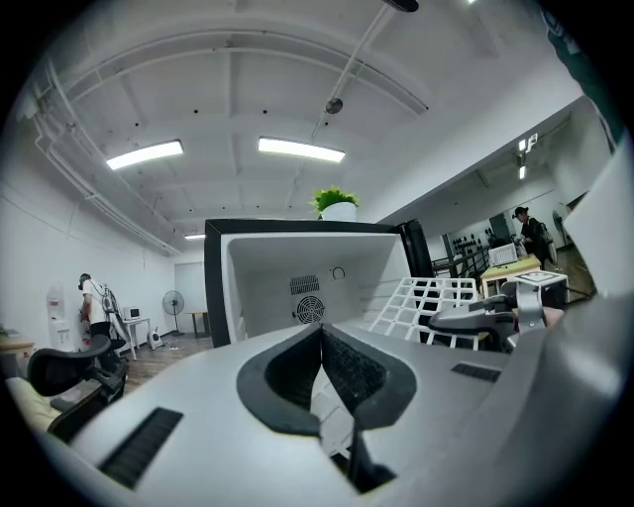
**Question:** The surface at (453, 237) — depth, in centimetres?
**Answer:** 436.8 cm.

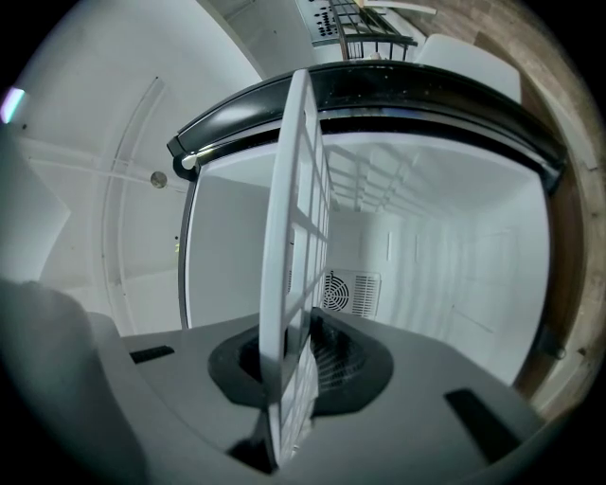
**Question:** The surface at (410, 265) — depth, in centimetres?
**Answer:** 24.7 cm.

